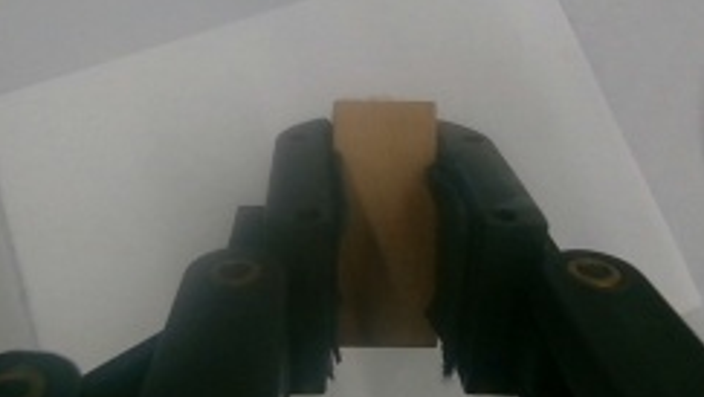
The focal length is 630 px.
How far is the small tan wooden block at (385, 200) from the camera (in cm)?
9.3
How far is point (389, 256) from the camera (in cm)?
9.2
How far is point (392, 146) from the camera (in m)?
0.093
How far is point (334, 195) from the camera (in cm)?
8.4
